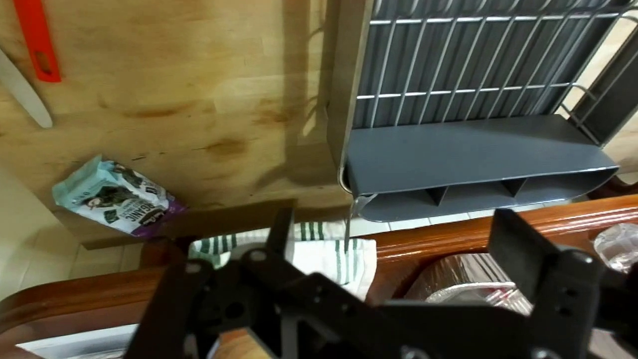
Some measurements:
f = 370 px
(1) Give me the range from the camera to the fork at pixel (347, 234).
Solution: around 46.1 cm
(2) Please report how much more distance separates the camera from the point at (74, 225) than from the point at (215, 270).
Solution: around 43.3 cm
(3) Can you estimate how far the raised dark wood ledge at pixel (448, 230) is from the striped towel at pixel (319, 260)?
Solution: around 18.1 cm
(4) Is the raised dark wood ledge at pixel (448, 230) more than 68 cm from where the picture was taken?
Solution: nope
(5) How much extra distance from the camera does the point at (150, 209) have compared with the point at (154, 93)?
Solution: around 9.3 cm
